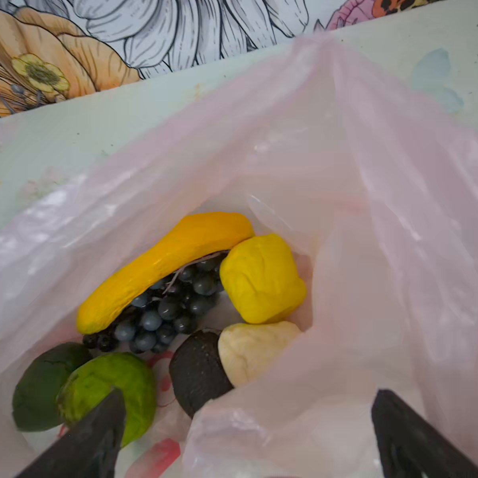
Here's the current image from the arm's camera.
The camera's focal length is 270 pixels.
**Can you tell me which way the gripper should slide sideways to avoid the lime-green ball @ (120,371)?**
right

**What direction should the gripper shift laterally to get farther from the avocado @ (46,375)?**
right

